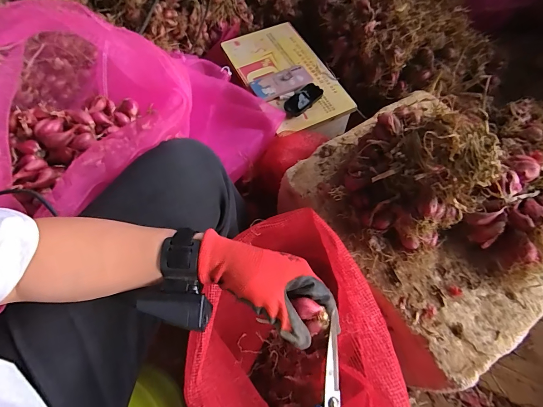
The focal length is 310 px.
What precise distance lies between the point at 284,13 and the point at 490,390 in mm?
1232

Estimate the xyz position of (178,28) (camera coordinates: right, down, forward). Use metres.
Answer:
(-0.290, -0.546, 0.978)

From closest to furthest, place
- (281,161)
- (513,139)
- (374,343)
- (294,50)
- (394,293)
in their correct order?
1. (374,343)
2. (394,293)
3. (281,161)
4. (513,139)
5. (294,50)

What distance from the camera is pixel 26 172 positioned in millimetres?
448

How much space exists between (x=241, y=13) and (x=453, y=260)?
100.7cm

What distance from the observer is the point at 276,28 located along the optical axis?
3.286 feet

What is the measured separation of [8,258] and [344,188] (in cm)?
44.2

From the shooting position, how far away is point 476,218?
1.612ft

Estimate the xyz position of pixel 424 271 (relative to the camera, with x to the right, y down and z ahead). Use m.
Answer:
(0.251, 0.111, 0.516)

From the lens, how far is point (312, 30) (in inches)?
42.38

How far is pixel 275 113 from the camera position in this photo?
0.806 metres

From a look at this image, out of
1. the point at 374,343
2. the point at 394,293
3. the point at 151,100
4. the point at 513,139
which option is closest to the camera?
the point at 374,343

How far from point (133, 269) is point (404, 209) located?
38.6cm

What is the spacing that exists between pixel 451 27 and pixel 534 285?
0.864 meters

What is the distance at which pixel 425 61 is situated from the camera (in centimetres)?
90.8

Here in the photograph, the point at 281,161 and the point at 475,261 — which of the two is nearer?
the point at 475,261

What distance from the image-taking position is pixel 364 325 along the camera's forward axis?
1.308ft

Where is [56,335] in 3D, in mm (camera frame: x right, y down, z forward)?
(-229, 140, 336)

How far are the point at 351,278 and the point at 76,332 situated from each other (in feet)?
1.094

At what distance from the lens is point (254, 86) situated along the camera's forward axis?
0.868 meters

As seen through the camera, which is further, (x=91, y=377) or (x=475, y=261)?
(x=475, y=261)

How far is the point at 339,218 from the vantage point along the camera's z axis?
1.813 feet

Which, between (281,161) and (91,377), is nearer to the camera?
(91,377)
